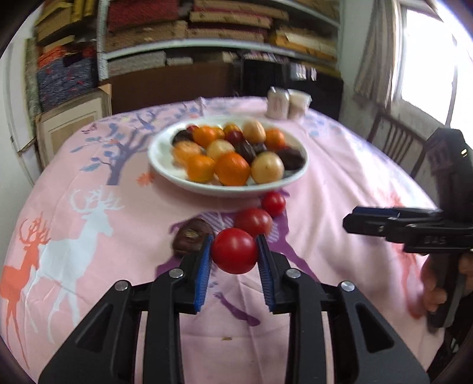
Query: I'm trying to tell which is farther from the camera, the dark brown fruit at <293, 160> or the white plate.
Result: white plate
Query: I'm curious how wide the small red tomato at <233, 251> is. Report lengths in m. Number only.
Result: 0.029
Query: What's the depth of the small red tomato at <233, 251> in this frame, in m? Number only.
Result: 0.103
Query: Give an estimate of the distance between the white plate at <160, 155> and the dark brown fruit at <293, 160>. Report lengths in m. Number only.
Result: 0.196
